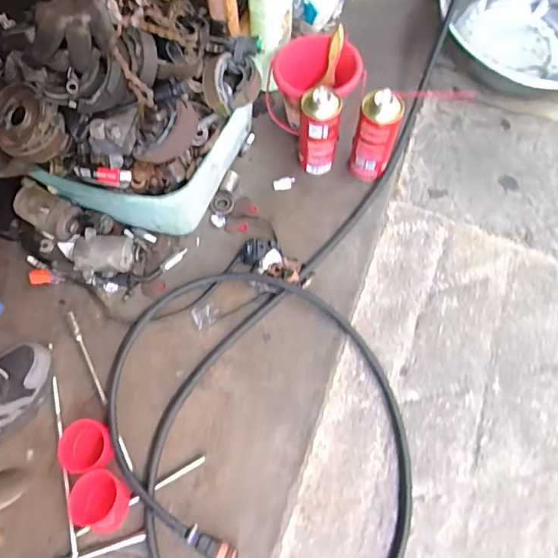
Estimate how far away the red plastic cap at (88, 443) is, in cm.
68.9
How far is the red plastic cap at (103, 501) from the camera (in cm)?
65.4
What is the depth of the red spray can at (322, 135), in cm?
83.0
